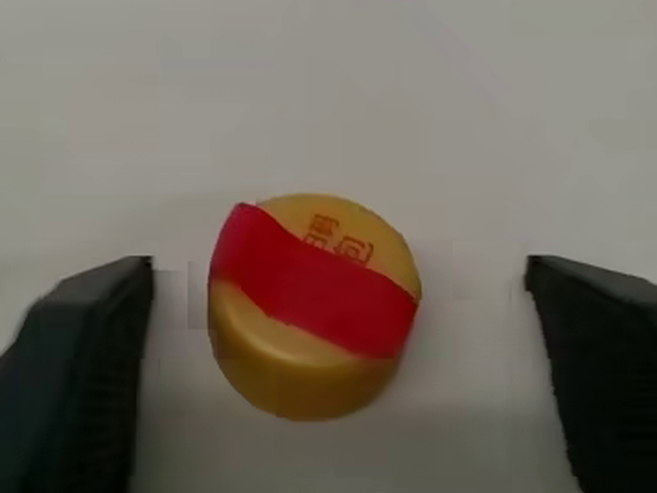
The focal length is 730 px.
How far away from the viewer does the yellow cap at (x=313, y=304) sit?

Roughly 0.09 metres from the viewpoint.

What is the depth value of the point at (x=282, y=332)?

0.09 metres or so.

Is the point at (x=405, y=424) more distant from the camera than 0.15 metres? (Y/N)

N

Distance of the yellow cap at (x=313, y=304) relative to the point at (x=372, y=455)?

About 0.02 metres, straight-line.

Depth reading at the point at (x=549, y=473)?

Roughly 0.09 metres.

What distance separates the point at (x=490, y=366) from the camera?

Approximately 0.10 metres.

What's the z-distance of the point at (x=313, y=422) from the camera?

Somewhere near 0.10 metres.

